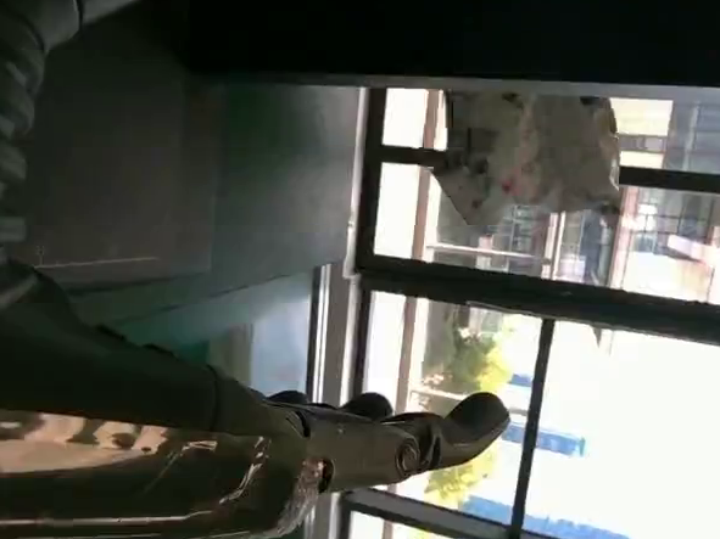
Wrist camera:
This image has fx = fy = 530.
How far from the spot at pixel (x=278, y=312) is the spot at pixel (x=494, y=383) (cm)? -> 226
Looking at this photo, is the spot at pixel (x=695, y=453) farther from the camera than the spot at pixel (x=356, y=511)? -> Nope
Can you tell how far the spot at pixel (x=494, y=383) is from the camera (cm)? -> 272
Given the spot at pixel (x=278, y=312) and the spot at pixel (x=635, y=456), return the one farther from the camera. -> spot at pixel (x=635, y=456)
